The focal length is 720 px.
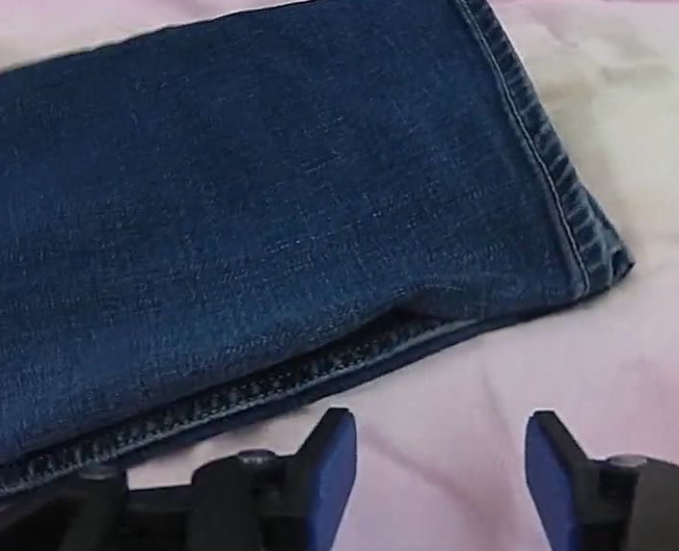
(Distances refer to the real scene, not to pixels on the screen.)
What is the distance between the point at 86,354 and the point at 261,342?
5.6 cm

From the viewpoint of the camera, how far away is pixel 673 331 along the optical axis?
0.693 feet

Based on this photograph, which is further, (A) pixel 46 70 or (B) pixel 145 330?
(A) pixel 46 70

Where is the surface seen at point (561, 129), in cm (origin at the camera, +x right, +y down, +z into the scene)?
(8.4, -5.6, 26.4)

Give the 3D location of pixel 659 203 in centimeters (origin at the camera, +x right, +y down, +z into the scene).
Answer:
(11.2, -2.5, 23.7)

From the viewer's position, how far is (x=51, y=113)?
268mm

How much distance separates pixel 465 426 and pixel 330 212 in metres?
0.088

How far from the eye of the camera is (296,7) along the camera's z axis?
0.944 feet

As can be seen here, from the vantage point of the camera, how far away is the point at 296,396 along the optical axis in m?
0.209

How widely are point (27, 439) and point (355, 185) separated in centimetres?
13.9

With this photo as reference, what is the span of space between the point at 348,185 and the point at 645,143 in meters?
0.114

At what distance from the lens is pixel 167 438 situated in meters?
0.206

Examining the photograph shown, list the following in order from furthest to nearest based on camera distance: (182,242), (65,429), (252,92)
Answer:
(252,92) → (182,242) → (65,429)

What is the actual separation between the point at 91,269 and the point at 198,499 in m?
0.161

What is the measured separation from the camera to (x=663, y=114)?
0.863ft

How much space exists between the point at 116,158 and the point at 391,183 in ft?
0.337

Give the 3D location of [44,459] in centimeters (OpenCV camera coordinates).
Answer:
(-9.1, 5.5, 20.3)

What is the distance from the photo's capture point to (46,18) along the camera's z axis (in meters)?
0.322

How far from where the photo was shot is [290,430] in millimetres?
203

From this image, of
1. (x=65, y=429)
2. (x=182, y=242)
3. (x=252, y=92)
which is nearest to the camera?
(x=65, y=429)

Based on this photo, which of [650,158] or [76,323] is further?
[650,158]

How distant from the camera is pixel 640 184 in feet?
0.797
